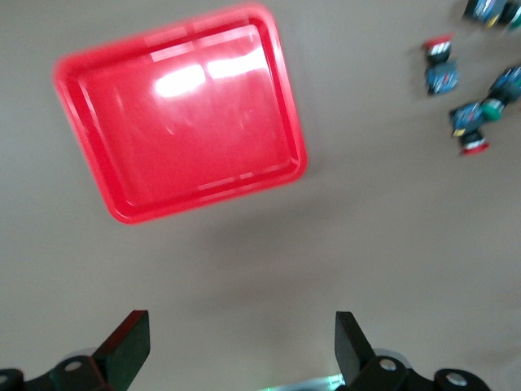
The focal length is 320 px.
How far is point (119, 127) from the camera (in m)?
0.500
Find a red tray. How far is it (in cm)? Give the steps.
Location: (181, 112)
Opposite edges: (81, 145), (289, 86)
Size in the image = √((289 − 81)² + (145 − 86)²) = 216 px
True size ≈ 33.0 cm
Distance = focal length × true size / size in the image = 320 × 33.0 / 216 = 48.9 cm
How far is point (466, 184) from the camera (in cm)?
54.1
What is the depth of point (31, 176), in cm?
51.9
